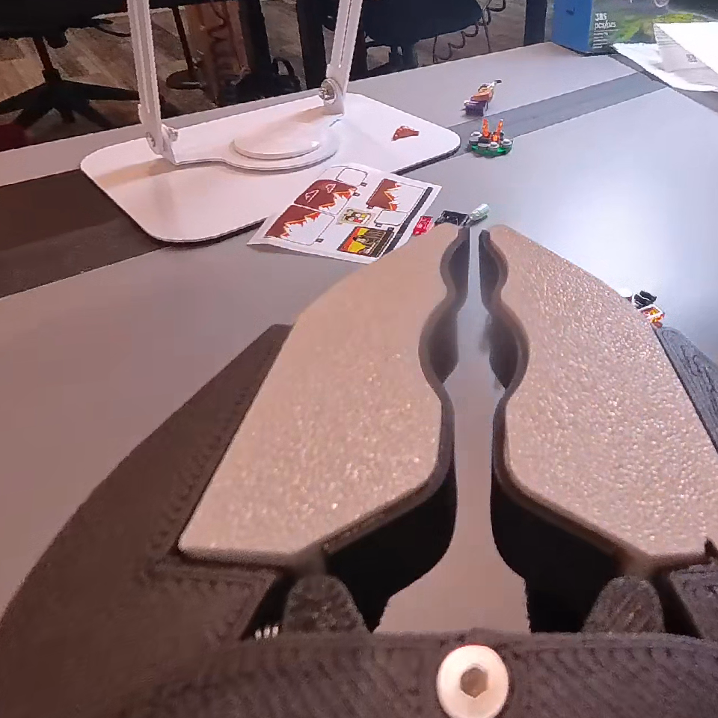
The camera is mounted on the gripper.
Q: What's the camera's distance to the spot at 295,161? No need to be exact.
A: 41 centimetres.
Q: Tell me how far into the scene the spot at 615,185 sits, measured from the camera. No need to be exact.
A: 36 centimetres.
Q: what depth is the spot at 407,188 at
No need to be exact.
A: 38 centimetres.
